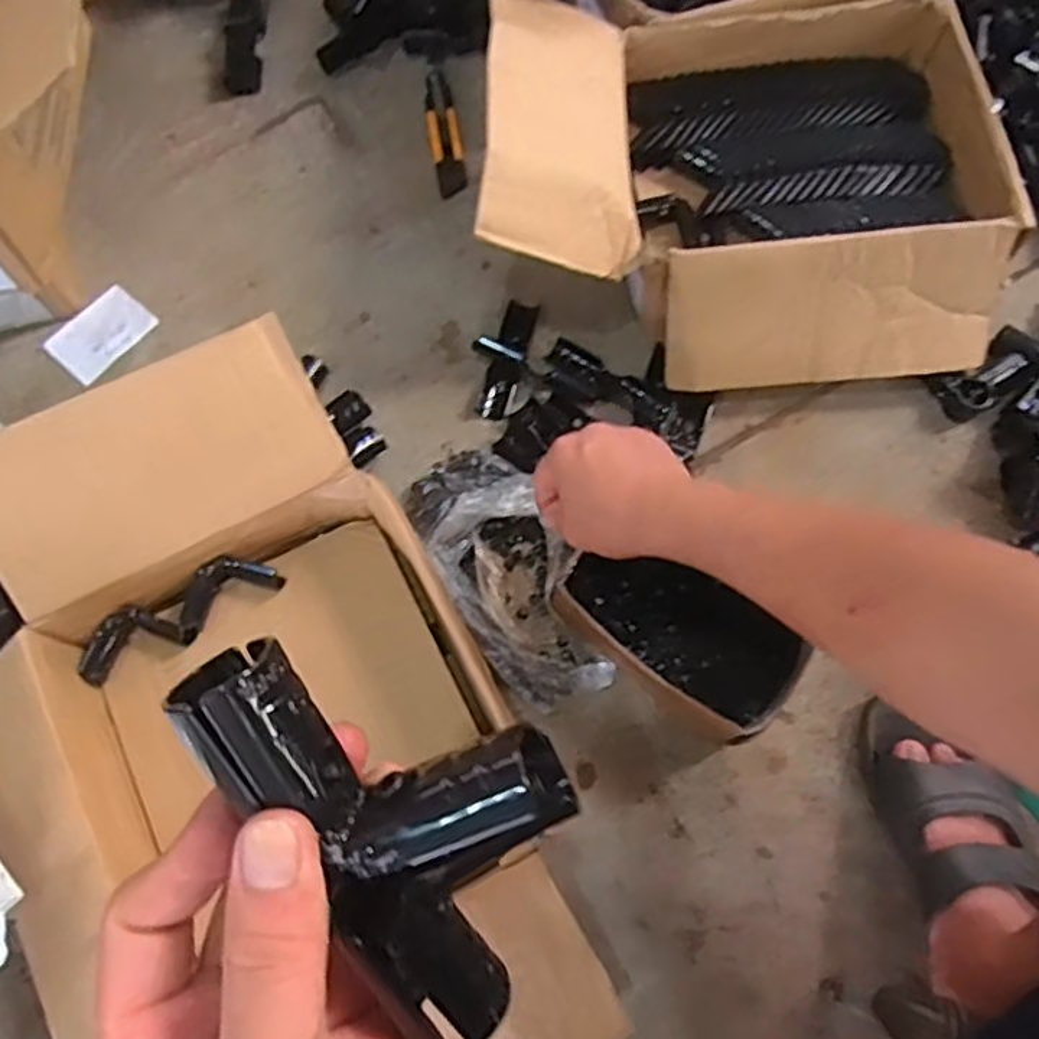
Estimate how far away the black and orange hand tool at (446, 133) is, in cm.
90.9
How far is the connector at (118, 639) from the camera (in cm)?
68.5
